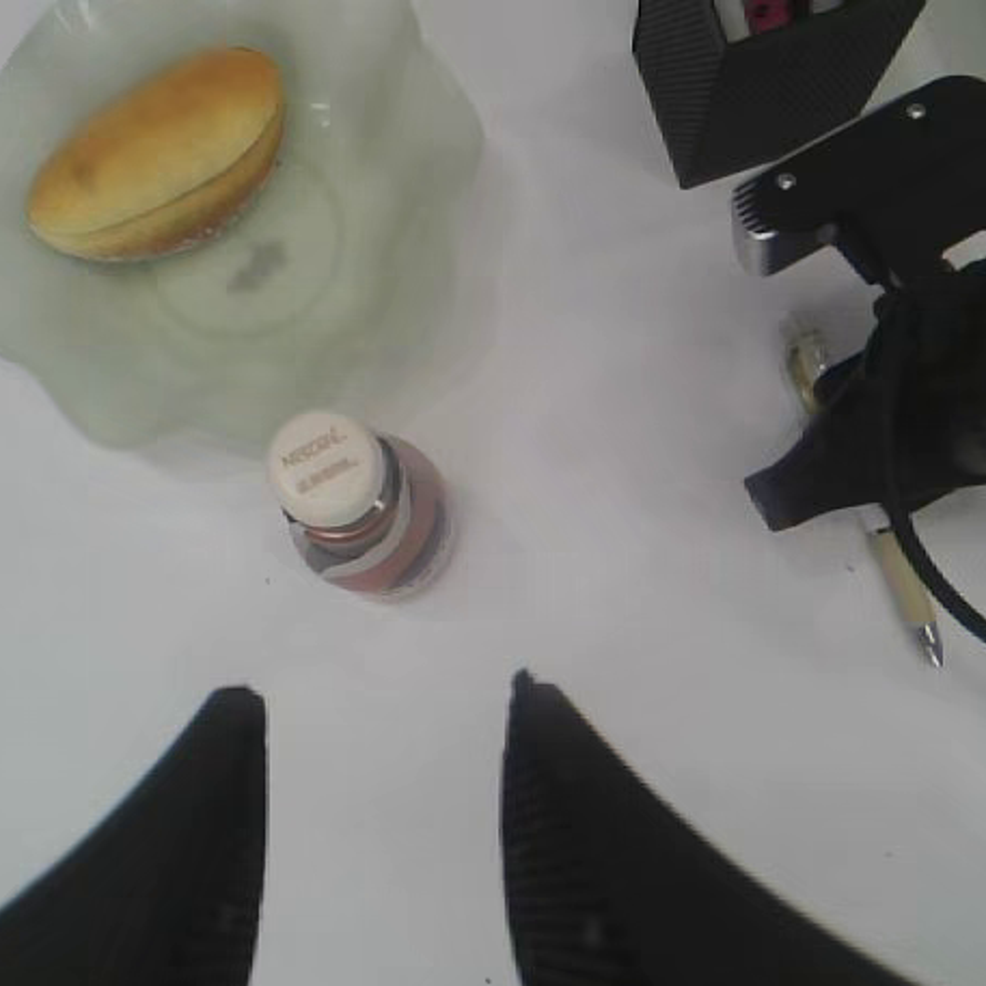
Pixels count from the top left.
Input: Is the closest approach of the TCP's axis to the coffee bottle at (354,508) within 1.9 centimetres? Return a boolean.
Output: false
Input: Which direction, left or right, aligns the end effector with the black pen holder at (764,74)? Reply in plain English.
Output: Confirmed: right.
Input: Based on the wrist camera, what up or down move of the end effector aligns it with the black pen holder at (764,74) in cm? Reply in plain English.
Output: Roughly 7.1 centimetres up.
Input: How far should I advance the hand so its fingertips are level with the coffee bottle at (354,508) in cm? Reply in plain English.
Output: Something like 16.8 centimetres.
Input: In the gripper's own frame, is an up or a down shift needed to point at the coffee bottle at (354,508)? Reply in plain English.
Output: You'd move down.
